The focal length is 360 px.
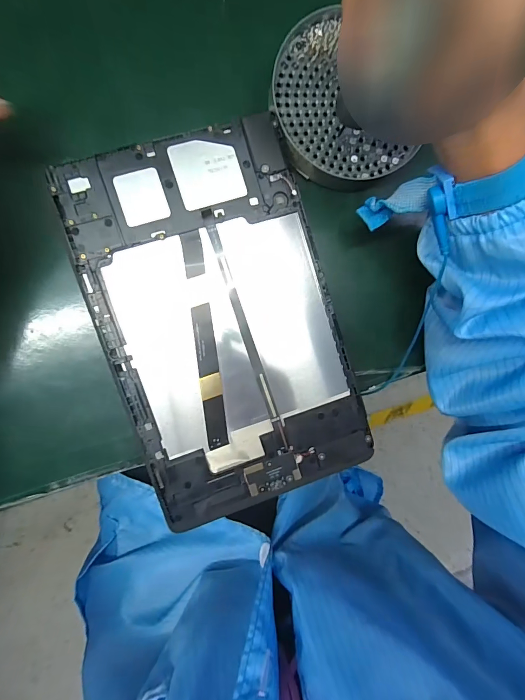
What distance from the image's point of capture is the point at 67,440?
0.254 m

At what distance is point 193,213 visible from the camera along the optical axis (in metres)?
0.234

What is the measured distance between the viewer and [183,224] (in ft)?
0.768

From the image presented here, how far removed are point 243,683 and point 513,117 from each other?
31.9 centimetres

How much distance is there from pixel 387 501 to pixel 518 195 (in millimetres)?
1074

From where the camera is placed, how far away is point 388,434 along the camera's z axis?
3.574 feet

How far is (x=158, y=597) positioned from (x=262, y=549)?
11.2 cm

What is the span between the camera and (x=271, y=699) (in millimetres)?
194

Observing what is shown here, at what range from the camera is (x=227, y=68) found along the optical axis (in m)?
0.255

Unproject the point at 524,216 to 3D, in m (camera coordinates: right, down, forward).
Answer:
(0.135, -0.069, 0.185)

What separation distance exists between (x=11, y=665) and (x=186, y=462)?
1229 mm

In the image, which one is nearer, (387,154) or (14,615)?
(387,154)

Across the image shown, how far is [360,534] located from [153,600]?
0.682 ft

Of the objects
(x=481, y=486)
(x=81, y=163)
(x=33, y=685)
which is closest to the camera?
(x=81, y=163)

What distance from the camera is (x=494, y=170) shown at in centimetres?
17.6

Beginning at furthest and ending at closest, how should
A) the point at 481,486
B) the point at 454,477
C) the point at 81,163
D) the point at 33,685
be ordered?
1. the point at 33,685
2. the point at 454,477
3. the point at 481,486
4. the point at 81,163

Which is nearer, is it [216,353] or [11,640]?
[216,353]

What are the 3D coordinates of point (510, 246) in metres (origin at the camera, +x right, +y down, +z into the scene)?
(0.131, -0.055, 0.190)

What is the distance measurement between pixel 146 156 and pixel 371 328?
0.668 ft

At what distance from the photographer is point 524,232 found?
18.8 cm

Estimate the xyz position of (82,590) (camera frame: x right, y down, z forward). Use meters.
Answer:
(-0.198, 0.265, 0.397)

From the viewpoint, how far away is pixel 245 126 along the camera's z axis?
23.3 centimetres

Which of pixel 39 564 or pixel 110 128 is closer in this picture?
pixel 110 128
